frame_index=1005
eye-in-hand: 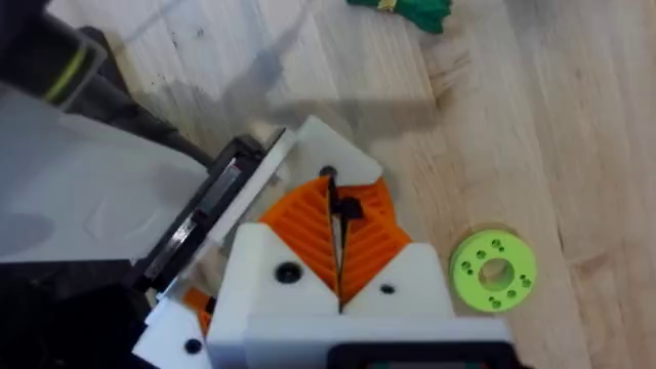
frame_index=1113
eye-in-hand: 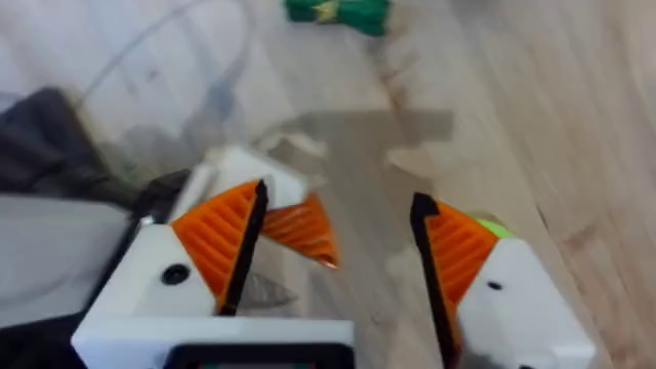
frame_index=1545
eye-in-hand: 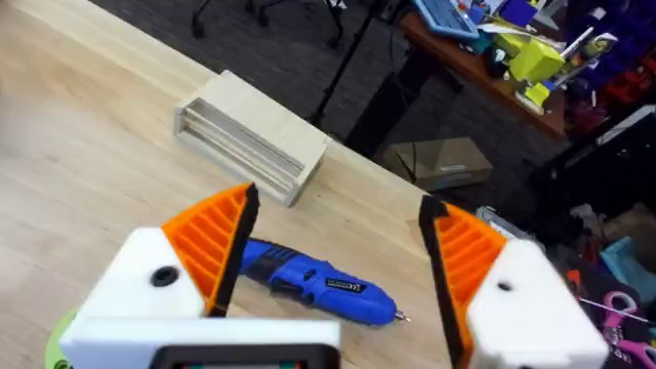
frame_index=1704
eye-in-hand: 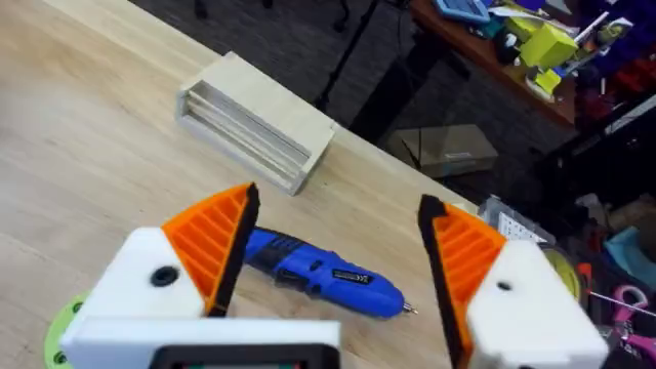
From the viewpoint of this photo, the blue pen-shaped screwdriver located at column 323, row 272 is 402 mm away.
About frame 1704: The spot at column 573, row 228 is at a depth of 2067 mm.
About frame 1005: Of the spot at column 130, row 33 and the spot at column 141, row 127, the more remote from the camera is the spot at column 130, row 33.
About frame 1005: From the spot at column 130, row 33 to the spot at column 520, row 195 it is 426 mm.
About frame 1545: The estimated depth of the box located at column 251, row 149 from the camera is 495 mm.
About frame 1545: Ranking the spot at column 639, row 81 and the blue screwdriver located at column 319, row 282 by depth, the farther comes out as the spot at column 639, row 81.
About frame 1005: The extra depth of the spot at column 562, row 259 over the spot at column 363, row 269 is 275 mm.
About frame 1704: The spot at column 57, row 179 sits 383 mm from the camera.
